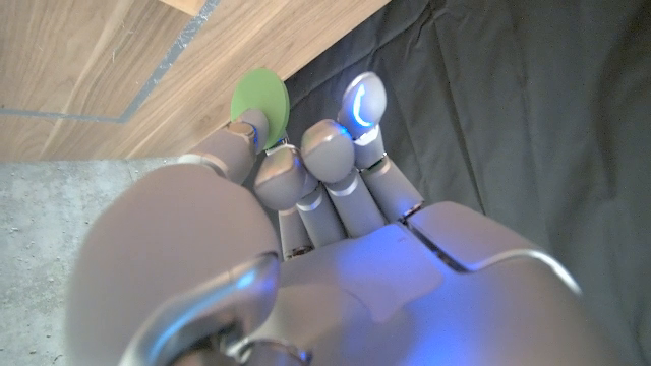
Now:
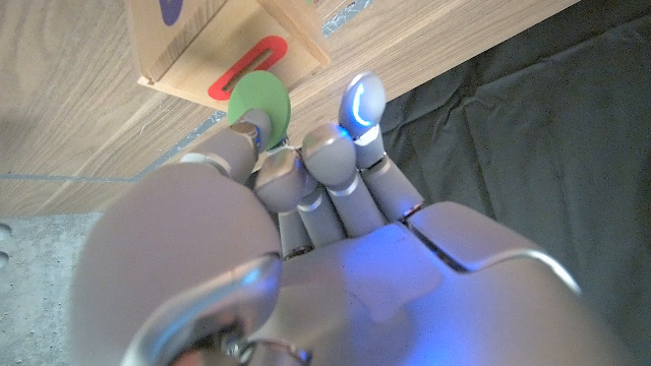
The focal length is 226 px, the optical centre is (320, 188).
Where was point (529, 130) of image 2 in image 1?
[496, 38]
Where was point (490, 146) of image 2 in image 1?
[459, 60]
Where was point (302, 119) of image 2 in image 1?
[272, 46]
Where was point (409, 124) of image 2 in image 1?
[382, 48]
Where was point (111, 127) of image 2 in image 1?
[82, 52]
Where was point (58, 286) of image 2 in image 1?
[74, 223]
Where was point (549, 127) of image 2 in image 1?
[516, 32]
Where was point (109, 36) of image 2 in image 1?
out of view
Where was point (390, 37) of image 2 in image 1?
out of view
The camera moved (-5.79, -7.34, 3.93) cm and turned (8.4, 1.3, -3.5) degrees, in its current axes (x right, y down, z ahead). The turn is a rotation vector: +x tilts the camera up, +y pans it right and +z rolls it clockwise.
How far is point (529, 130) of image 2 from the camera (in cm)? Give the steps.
In image 1: (496, 38)
Lens distortion: small, but non-square pixels can throw off triangulation
Depth by eye ≈ 42.2 cm
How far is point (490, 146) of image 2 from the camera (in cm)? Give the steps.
In image 1: (459, 60)
Lens distortion: small, but non-square pixels can throw off triangulation
Depth by eye ≈ 44.6 cm
